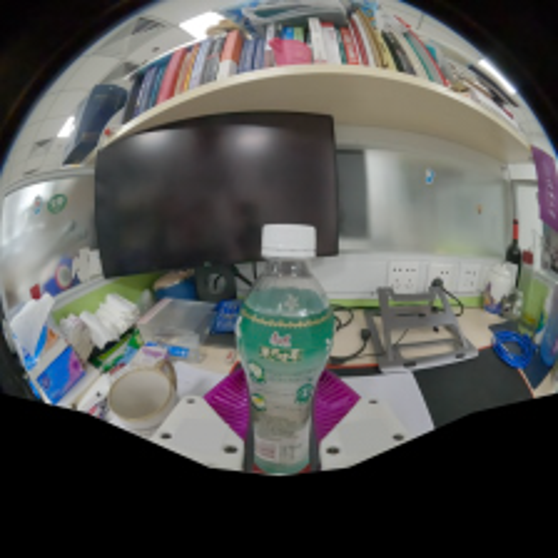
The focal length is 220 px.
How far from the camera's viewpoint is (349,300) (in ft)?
1.74

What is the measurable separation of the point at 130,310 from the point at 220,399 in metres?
0.39

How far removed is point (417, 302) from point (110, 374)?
2.159 feet

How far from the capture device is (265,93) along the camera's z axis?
0.27m

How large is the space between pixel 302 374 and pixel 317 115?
0.47 meters

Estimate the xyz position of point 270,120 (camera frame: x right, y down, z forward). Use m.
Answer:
(-0.019, -0.318, 0.356)

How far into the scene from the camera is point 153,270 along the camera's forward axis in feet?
1.38

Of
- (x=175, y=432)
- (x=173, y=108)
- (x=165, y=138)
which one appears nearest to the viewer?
(x=175, y=432)

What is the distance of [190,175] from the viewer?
0.37 m

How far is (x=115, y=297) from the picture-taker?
39.0 centimetres

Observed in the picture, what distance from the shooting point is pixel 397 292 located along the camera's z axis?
1.592ft

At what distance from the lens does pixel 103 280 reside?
0.39 m

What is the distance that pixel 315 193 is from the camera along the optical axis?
414 millimetres

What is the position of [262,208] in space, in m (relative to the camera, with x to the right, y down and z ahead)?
(-0.033, -0.138, 0.413)

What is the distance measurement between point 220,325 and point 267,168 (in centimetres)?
33.5

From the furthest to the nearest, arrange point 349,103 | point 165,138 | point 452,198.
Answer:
1. point 452,198
2. point 165,138
3. point 349,103

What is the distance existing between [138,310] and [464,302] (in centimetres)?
84.7

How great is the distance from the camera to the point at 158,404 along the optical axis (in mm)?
217

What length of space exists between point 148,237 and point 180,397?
32.1cm

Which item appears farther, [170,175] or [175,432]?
[170,175]

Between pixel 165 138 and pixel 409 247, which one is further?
pixel 409 247

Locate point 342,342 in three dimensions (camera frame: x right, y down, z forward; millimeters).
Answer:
(125, 128, 409)
